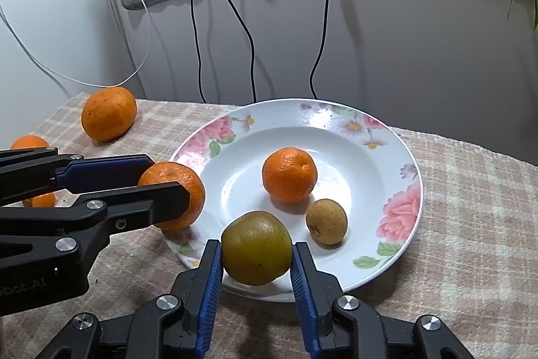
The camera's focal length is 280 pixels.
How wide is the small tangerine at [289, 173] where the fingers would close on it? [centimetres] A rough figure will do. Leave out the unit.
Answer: 4
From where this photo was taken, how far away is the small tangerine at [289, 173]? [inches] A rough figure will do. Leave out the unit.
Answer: 7
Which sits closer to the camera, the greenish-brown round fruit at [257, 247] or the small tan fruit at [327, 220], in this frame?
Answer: greenish-brown round fruit
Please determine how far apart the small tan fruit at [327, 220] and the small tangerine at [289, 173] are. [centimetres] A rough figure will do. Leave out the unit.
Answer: 4
